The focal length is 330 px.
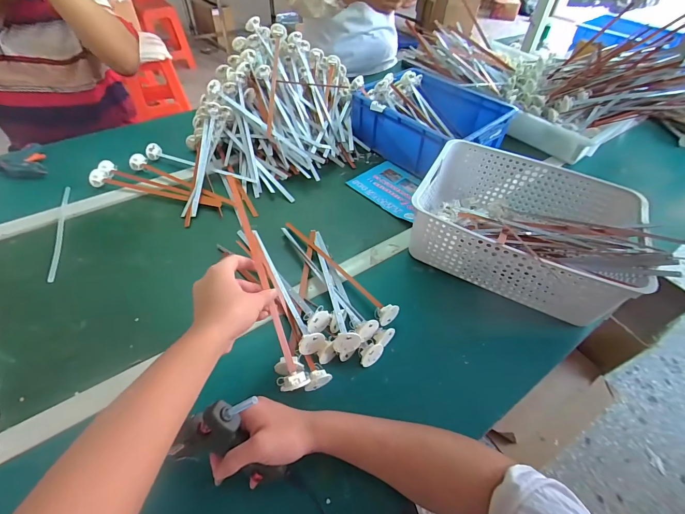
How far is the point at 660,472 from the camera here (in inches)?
48.55

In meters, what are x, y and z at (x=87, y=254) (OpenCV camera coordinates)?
(-0.468, -0.005, 0.606)

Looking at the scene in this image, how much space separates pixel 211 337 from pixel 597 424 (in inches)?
61.74

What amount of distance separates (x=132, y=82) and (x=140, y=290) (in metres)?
2.21

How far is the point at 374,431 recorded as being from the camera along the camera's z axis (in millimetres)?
371

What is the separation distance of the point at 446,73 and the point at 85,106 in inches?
44.04

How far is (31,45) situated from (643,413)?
2437 mm

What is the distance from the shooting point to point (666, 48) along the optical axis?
803 millimetres

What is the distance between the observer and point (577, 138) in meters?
0.83

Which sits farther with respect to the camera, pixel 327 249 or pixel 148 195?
pixel 148 195

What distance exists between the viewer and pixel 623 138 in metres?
1.03

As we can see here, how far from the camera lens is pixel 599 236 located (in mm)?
527

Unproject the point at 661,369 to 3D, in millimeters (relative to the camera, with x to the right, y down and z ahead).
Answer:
(1535, 541, 1592)

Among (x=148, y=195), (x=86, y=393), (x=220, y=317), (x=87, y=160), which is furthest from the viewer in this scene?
(x=87, y=160)

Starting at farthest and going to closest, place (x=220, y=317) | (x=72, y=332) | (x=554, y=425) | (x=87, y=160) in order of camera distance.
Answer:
1. (x=554, y=425)
2. (x=87, y=160)
3. (x=72, y=332)
4. (x=220, y=317)

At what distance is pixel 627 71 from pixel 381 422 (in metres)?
1.07

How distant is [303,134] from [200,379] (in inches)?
24.99

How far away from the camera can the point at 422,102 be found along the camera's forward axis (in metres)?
0.89

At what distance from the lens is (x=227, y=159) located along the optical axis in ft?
2.61

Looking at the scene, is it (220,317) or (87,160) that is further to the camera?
(87,160)

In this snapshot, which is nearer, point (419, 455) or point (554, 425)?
point (419, 455)

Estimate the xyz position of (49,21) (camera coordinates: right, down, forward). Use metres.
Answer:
(-0.760, -0.612, 0.858)

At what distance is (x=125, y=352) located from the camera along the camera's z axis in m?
0.49
